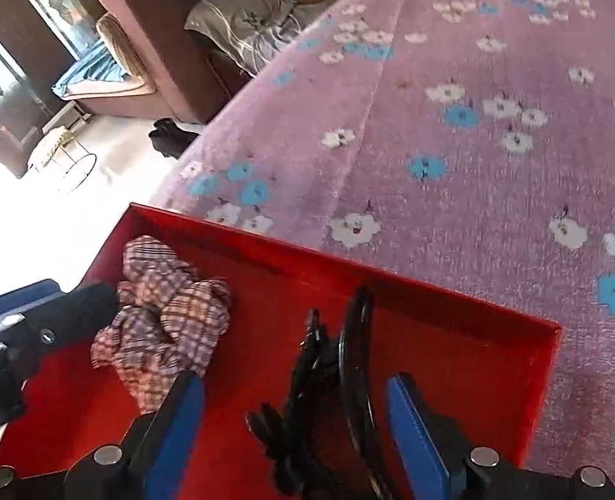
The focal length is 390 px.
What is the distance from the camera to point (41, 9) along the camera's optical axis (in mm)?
2229

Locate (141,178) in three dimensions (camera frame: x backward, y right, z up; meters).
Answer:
(-1.782, -0.815, 0.364)

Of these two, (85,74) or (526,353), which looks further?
(85,74)

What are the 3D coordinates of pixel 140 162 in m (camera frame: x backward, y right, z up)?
(-1.861, -0.859, 0.462)

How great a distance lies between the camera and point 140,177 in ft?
5.85

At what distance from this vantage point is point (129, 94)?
70.80 inches

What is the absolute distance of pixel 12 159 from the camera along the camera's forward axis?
254.2 cm

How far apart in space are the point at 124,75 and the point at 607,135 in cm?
204.2

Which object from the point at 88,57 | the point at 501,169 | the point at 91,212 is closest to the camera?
the point at 501,169

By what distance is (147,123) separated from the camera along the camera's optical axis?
2.09m

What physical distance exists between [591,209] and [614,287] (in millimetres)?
48

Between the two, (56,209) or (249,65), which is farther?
(56,209)

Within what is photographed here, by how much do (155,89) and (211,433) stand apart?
1878mm

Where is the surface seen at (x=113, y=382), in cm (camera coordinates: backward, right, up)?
(-19.4, -11.1, -7.5)

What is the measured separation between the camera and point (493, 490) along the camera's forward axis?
2.37 inches

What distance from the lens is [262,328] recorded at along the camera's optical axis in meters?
0.19

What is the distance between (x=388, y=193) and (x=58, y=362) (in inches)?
8.72

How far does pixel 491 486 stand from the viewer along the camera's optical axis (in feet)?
0.20

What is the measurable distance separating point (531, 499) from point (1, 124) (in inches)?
142.42

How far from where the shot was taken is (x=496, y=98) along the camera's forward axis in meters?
0.24

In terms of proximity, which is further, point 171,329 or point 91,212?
point 91,212

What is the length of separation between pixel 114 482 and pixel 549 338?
0.14 m

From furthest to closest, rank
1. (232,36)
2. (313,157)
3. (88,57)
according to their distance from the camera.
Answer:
(88,57), (232,36), (313,157)
